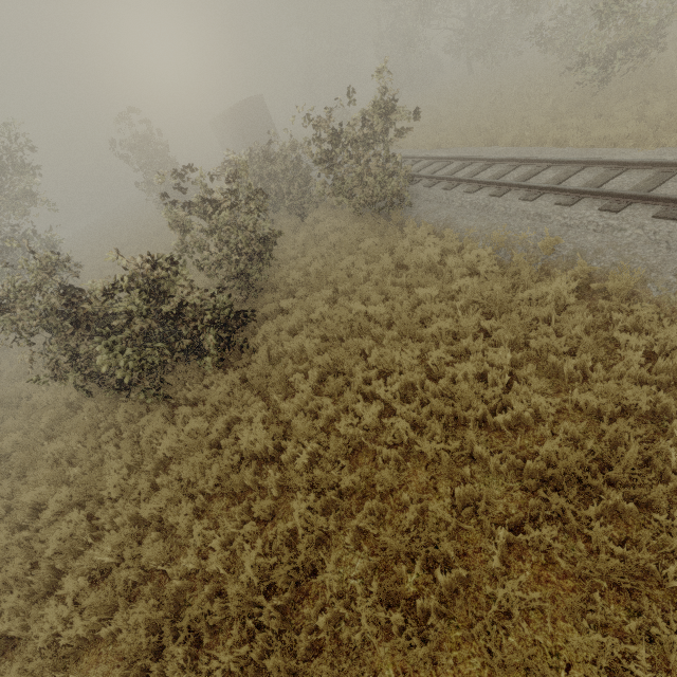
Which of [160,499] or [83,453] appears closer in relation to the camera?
[160,499]

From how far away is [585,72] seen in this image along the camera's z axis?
41.5 ft

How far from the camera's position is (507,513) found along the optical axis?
4.45m

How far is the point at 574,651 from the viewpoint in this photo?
3.37 metres

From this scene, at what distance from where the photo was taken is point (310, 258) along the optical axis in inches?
467

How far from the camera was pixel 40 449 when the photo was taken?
28.8ft

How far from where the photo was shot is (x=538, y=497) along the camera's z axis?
4.44 m

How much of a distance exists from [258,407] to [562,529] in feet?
18.2

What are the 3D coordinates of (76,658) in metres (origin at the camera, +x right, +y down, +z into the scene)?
(-3.86, 4.72, 4.99)

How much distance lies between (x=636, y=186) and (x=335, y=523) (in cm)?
947

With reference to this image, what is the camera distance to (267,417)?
24.2 ft

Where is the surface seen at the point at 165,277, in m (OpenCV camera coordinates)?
(-4.02, -1.41, 7.86)

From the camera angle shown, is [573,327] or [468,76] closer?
[573,327]

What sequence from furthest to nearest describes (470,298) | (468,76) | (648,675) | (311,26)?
(311,26) → (468,76) → (470,298) → (648,675)

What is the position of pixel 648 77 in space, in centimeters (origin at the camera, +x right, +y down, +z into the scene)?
(1186, -996, 1293)

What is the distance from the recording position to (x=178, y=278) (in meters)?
7.98

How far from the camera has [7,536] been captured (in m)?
6.86

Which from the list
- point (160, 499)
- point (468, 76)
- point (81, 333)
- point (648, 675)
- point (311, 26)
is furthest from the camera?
point (311, 26)

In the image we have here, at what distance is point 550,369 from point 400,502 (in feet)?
11.1

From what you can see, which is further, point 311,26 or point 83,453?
point 311,26
